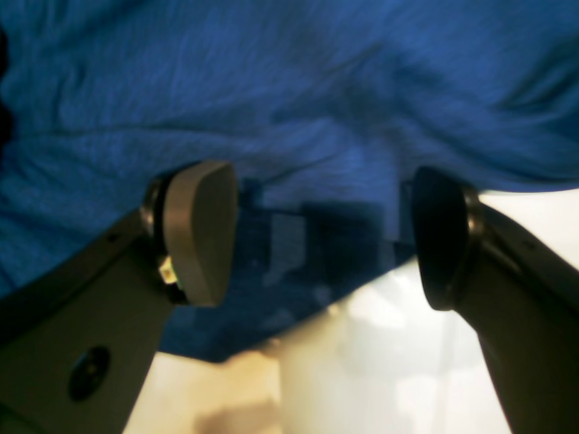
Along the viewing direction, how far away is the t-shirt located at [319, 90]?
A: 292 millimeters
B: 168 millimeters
B
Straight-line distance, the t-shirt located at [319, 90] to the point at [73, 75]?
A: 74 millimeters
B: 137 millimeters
B
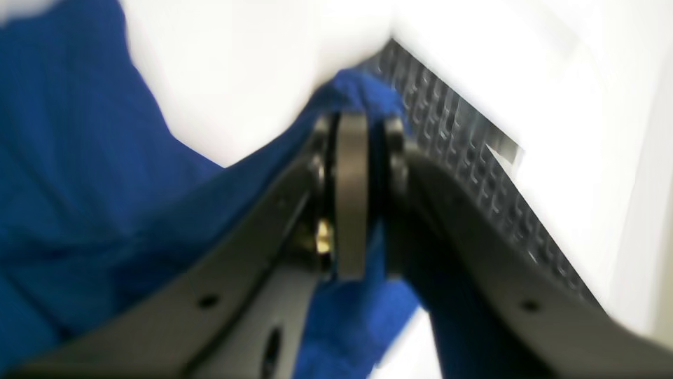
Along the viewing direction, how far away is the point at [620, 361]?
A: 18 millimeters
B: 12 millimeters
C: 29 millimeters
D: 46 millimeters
D
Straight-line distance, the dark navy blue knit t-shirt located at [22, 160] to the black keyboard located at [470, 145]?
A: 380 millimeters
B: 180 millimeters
A
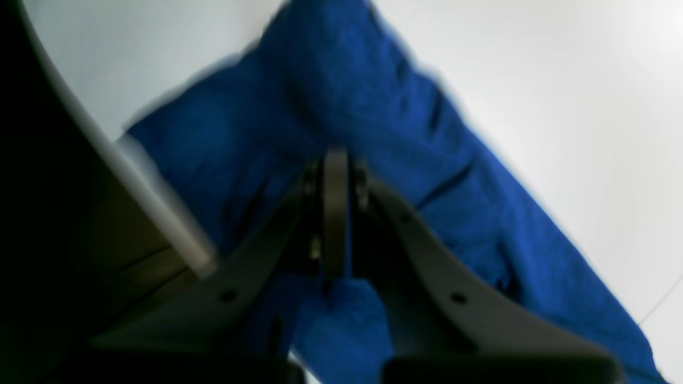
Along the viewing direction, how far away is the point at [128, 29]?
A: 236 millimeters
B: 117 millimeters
A
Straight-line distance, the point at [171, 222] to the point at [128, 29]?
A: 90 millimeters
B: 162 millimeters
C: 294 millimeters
B
